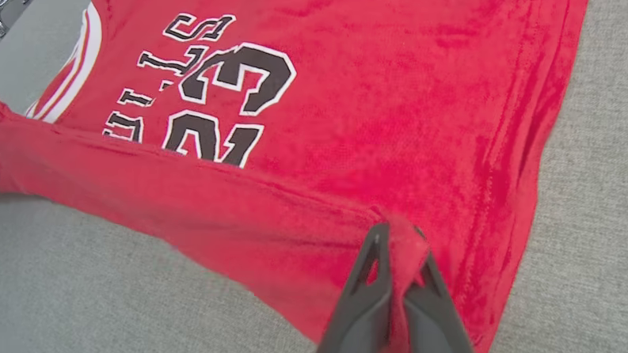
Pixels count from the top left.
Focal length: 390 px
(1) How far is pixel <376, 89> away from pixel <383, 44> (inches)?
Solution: Somewhere around 1.2 inches.
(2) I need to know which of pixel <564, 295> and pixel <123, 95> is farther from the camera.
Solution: I think pixel <123, 95>.
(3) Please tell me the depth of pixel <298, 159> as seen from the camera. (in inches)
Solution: 8.5 inches or so.
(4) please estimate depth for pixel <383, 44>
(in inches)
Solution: The camera is 8.7 inches from pixel <383, 44>.
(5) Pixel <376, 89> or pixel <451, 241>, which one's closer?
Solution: Pixel <451, 241> is closer.
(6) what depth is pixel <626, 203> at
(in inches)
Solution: About 5.3 inches from the camera.
